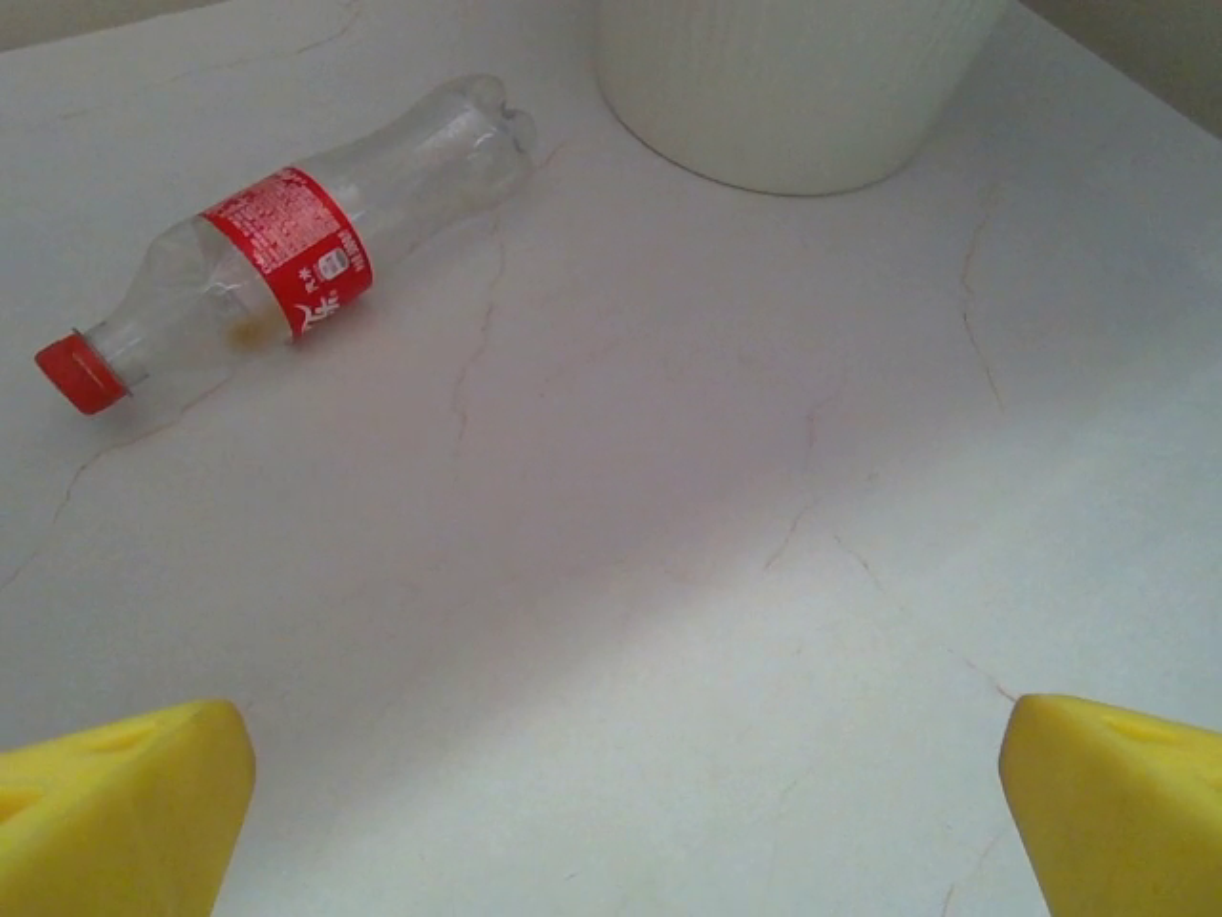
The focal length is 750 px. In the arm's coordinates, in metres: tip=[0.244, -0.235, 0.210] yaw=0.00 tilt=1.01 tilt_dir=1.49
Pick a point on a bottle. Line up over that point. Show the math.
Bottle: at (235, 281)
Spot straight below the gripper: (554, 855)
Gap right in the image ≈ -0.140 m
Gap up in the image ≈ 0.201 m
Image right, in the arm's axes = (cos(yaw), sin(yaw)) = (cos(0.00), sin(0.00)) = (1.000, 0.000)
Image up, in the arm's axes = (-sin(yaw), cos(yaw)) = (0.000, 1.000)
Move = gap right * image right + gap up * image up = -0.140 * (1.000, 0.000) + 0.201 * (0.000, 1.000) = (-0.140, 0.201) m
Goal = tip + move = (0.244, -0.235) + (-0.140, 0.201) = (0.104, -0.034) m
Distance to move = sqrt((-0.140)^2 + 0.201^2) = 0.245 m
Lined up already (within 0.02 m)? 0.245 >= 0.02, so no
